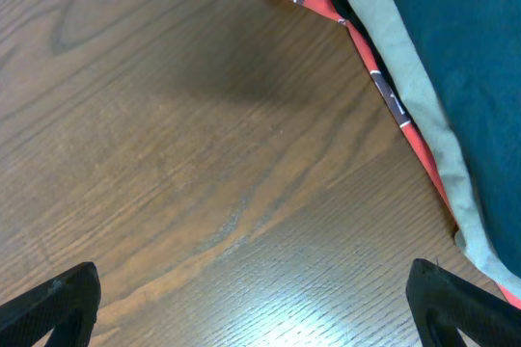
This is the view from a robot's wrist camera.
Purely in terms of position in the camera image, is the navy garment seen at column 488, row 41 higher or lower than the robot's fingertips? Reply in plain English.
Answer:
The navy garment seen at column 488, row 41 is higher in the camera image.
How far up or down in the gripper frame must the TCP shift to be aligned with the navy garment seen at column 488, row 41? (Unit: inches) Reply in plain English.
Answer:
The up/down move of the end effector in its own frame that lines it up with the navy garment seen at column 488, row 41 is 2.6in up.
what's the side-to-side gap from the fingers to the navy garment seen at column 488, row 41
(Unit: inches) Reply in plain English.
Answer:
The lateral offset of the navy garment seen at column 488, row 41 from the gripper fingertips is 5.7in right.
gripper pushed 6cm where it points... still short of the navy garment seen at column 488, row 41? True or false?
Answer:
True
